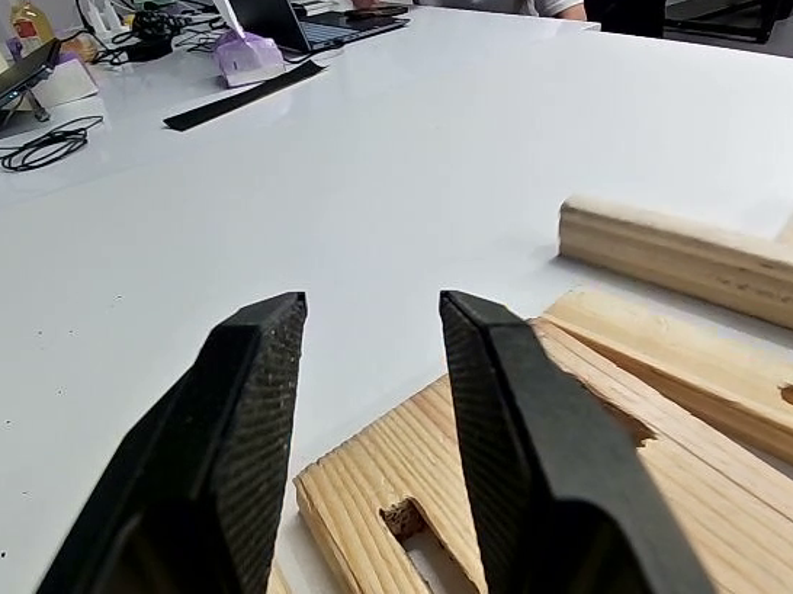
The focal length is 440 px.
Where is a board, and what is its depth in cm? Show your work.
Position in the image: (744, 273)
Edges: (678, 291), (700, 223)
Size in the image = √((700 − 678)² + (291 − 223)²) = 71 px
Actual size ≈ 3.7 cm
Distance = focal length × actual size / size in the image = 440 × 3.7 / 71 = 22.9 cm
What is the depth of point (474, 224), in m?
0.327
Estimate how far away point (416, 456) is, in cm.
16.8
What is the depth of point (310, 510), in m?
0.160
